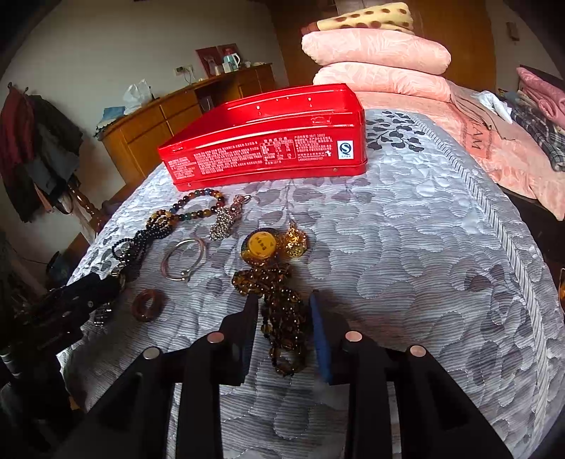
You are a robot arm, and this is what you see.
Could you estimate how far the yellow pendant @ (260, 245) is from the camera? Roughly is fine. Approximately 0.16 metres.
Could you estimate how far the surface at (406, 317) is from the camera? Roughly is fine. Approximately 0.11 metres.
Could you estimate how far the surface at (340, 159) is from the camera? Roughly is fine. Approximately 0.20 metres.
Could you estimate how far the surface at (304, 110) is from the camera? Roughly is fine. Approximately 0.36 metres.
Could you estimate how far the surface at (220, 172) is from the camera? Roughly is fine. Approximately 0.24 metres.
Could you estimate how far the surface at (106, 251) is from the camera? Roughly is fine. Approximately 0.22 metres.
